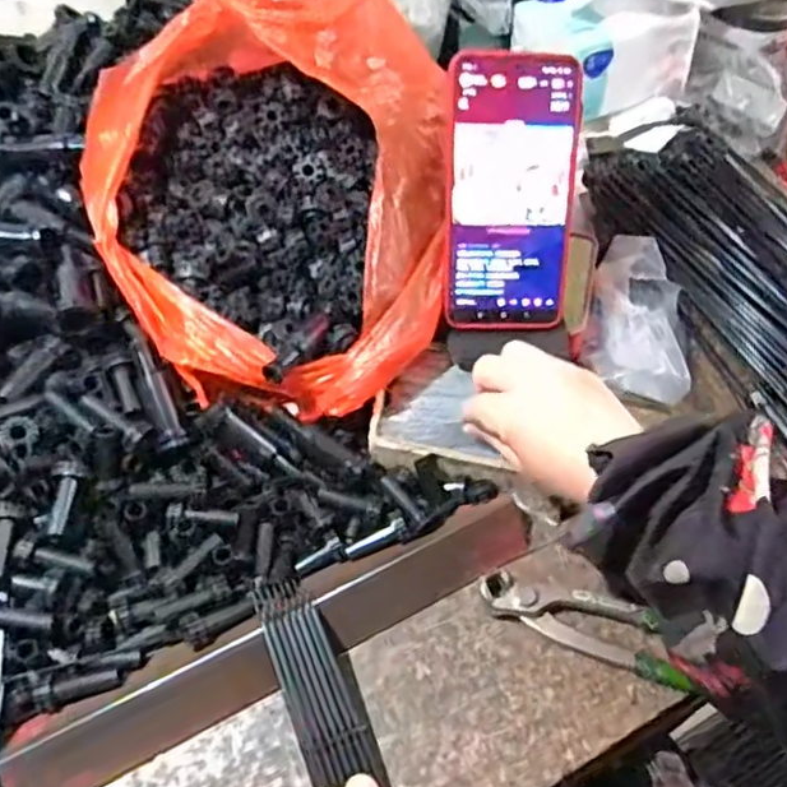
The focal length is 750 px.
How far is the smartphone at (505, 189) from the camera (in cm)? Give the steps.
Opposite edges: (517, 52), (510, 330)
Real size across the view: about 16.9 cm
Size in pixels = sqrt((517 - 510)^2 + (330 - 52)^2) = 278 px
Distance = focal length * real size / size in pixels = 750 * 16.9 / 278 = 45.6 cm
